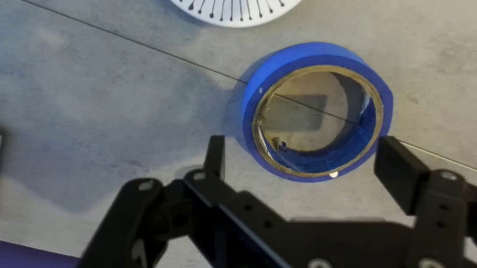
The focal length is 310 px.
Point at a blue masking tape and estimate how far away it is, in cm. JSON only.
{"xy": [316, 166], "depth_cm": 22.9}
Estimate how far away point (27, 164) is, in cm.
24.4
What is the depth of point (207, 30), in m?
0.195
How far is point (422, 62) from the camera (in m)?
0.208
